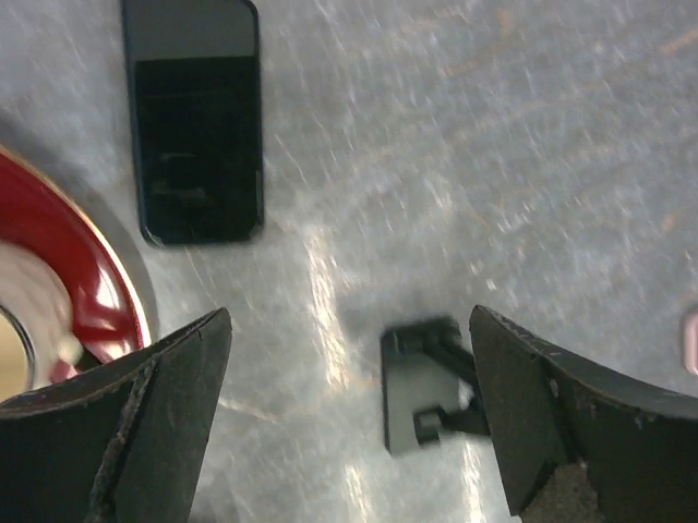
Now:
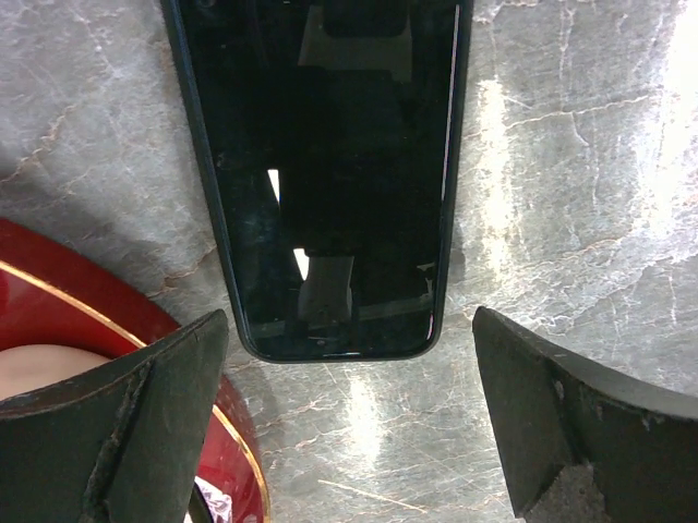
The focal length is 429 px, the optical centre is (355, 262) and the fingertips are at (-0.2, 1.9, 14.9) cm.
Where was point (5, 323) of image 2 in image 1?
out of view
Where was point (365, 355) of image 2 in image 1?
[220, 242]
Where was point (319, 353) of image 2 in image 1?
[190, 239]
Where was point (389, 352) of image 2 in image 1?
[235, 238]
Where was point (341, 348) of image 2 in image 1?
[205, 235]
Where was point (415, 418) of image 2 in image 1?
[258, 315]
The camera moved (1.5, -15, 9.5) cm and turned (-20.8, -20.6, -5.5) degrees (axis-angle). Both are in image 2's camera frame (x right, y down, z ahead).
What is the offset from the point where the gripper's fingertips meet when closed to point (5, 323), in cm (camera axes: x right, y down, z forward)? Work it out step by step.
Match in image 1: out of view, so can't triangulate
Depth by eye ≈ 15.8 cm
Right of the camera ≈ -13.1 cm
Down from the camera ≈ 2.3 cm
Offset = (right, down, depth) - fingertips = (-13.1, 2.3, 15.8) - (-0.2, 1.9, 14.9) = (-12.9, 0.4, 0.9) cm
Between the fingers? no
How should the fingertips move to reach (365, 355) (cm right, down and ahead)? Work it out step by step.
Match in image 1: (220, 242)
Lens distortion: small
With the camera's turn undone = (220, 242) rotated by (20.8, 20.6, 5.5) degrees = (386, 73)
Parallax in y = 73 - 355 = -282 px
Pixels from centre = 73 - 262 = -189 px
Depth = (focal length × move down - pixels from centre × move ahead) / parallax = (429 × (-15) - (-189) × 9.5) / (-282) = (-6435 - (-1795.5)) / (-282) = -4639.5 / (-282) = 16.5 cm
Right of the camera = (x - centre x) × depth / focal length = (365 - 355) × 16.5 / 429 = 0.4 cm
Down from the camera = (y - centre y) × depth / focal length = (355 - 262) × 16.5 / 429 = 3.6 cm
Offset = (right, down, depth) - fingertips = (0.4, 3.6, 16.5) - (-0.2, 1.9, 14.9) = (0.6, 1.7, 1.6) cm
Between the fingers? no
